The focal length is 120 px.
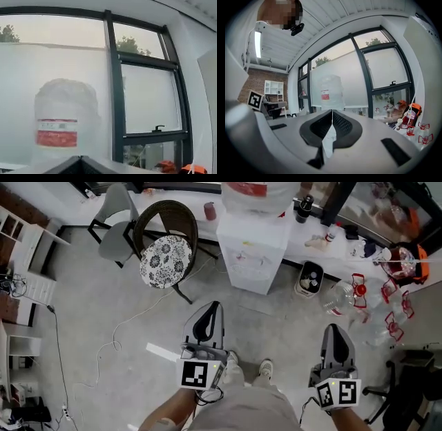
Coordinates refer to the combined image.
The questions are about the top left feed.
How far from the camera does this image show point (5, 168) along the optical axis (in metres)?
0.679

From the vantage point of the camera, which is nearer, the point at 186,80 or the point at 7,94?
the point at 7,94

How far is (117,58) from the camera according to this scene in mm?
1280

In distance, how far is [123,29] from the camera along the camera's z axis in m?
1.660

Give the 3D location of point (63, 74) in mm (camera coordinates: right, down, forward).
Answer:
(-418, -123, 1125)

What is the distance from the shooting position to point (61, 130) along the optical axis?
391mm

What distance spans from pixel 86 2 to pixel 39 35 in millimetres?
707

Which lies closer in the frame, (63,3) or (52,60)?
(52,60)

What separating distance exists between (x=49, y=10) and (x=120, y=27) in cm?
95.7

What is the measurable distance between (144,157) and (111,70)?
3.102ft

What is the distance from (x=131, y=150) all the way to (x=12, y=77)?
1350 millimetres

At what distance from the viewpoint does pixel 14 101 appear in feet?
2.914

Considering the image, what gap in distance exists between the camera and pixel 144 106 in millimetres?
1281

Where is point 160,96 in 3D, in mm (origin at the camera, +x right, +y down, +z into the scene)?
(584, 105, 1396)

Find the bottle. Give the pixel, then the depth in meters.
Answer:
(62, 121), 0.402 meters

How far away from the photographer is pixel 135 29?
5.735ft

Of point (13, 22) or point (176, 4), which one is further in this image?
point (176, 4)

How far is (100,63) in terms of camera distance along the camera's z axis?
1.294m
